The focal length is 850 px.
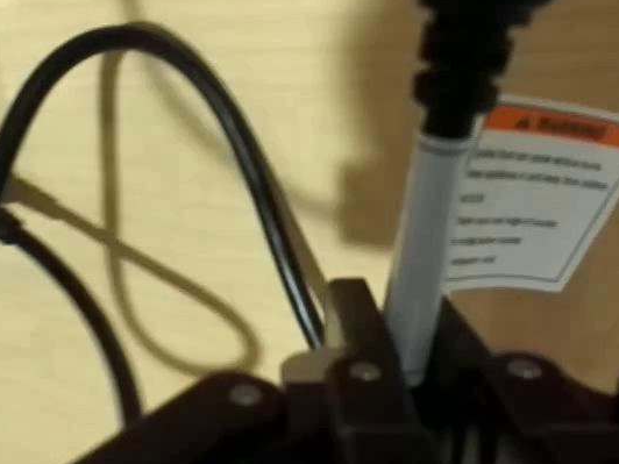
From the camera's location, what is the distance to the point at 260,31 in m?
0.27

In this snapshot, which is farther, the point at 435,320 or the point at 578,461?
the point at 435,320

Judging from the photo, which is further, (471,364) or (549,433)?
(471,364)

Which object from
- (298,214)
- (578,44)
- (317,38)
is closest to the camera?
(578,44)

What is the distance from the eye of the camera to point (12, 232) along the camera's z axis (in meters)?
0.34

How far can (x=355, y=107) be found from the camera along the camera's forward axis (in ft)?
0.88

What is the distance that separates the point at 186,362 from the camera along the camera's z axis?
1.174 feet

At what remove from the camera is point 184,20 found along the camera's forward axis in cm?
27.5

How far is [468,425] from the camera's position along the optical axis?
135mm

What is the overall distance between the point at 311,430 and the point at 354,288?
1.82 inches

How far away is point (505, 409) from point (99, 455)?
0.182ft

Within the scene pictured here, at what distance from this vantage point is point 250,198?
300 millimetres

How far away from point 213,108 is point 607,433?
196mm

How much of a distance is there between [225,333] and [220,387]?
22.2 centimetres

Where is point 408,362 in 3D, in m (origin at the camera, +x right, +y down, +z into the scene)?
(0.017, 0.023, 0.149)

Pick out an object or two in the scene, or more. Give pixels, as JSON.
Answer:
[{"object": "black cable", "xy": [136, 38]}, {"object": "white warning tag", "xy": [555, 191]}]

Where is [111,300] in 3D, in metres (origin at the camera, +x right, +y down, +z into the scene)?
(-0.085, 0.029, 0.357)

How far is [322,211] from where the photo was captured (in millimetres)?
291
